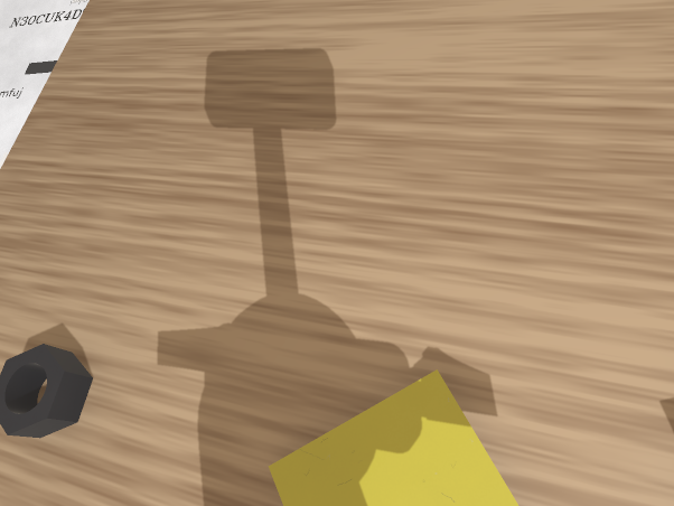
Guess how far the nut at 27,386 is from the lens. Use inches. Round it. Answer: 10 inches
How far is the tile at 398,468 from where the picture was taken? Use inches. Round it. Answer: 8 inches
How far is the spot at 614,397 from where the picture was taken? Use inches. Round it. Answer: 8 inches
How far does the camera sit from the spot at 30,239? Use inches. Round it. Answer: 12 inches
